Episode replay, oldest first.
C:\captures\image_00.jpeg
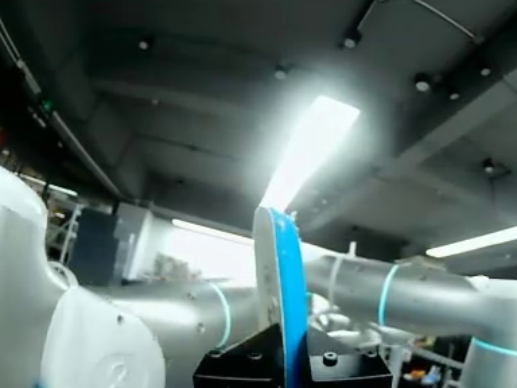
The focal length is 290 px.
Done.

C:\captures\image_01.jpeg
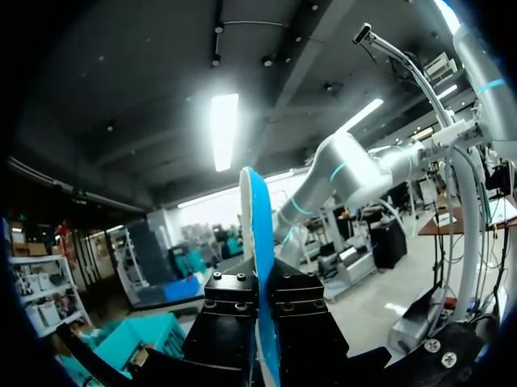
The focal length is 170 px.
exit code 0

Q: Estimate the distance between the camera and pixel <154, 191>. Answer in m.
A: About 5.00 m.
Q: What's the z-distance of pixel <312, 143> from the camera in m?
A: About 5.12 m.
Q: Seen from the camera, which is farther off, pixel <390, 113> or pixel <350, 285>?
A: Pixel <390, 113>.
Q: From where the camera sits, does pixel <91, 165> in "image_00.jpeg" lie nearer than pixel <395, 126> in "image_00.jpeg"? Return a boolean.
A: False
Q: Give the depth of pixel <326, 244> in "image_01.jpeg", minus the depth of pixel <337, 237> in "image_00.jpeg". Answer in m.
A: -2.21 m.
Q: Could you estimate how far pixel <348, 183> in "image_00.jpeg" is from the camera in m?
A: About 3.05 m.
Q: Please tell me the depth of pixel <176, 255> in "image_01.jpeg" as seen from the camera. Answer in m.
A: About 1.72 m.
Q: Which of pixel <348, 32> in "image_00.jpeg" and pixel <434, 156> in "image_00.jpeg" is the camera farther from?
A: Pixel <434, 156> in "image_00.jpeg".
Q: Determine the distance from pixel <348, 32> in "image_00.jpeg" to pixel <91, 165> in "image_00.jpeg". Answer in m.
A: About 3.41 m.
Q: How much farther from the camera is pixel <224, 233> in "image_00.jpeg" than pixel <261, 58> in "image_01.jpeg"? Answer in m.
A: 2.98 m.
